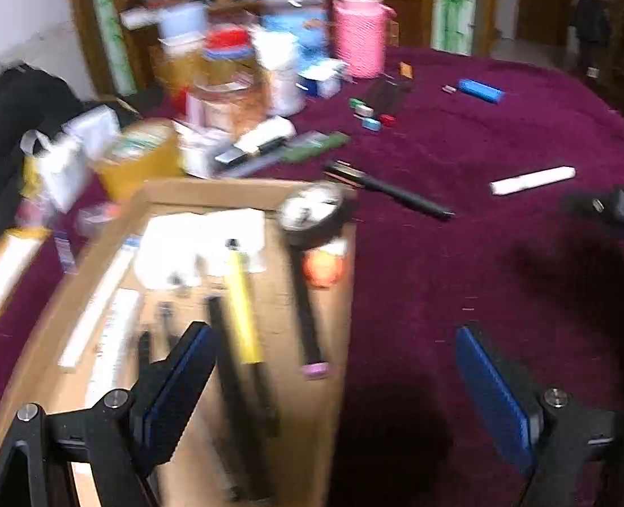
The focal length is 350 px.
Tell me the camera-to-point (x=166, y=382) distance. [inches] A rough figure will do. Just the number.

3

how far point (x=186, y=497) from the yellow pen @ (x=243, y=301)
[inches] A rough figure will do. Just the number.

5

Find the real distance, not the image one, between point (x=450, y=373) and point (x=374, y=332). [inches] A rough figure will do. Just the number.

2

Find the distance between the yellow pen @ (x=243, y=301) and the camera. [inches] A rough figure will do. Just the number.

9

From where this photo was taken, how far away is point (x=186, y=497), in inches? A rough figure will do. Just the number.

6

